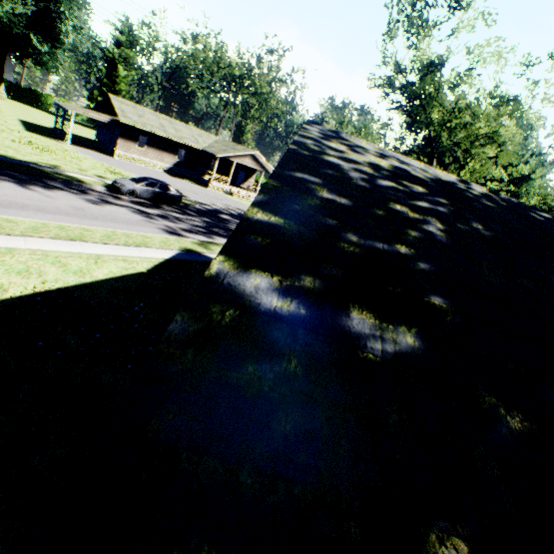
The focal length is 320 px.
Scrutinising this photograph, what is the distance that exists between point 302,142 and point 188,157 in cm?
4298

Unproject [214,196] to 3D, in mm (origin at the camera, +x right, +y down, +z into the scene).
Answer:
(-7438, -9682, 38018)

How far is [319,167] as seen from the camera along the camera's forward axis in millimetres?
3877

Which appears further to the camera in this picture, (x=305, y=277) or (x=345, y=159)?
(x=345, y=159)

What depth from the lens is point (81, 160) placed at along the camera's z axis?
99.5ft

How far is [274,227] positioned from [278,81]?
7455 centimetres

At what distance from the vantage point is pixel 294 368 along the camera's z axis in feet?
4.94

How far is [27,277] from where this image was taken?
33.7 feet

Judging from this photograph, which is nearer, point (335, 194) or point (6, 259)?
point (335, 194)

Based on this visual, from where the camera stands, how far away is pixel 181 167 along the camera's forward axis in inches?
1701

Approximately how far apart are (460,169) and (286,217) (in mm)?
72123

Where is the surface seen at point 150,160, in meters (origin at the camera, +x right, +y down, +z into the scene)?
(-15.90, -14.77, 40.39)

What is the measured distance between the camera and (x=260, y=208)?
102 inches

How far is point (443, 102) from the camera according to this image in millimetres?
23195

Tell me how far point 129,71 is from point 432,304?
76694 mm

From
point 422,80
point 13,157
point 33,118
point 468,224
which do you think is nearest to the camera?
point 468,224

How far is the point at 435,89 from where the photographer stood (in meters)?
21.5

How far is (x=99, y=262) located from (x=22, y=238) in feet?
8.91

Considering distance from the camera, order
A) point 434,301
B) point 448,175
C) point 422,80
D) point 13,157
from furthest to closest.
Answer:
point 13,157
point 422,80
point 448,175
point 434,301

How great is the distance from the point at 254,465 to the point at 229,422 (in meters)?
0.17

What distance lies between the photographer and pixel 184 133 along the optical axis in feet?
141

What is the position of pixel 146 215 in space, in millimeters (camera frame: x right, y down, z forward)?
(-8428, -4043, 20961)

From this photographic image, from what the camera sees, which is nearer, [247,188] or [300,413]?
[300,413]
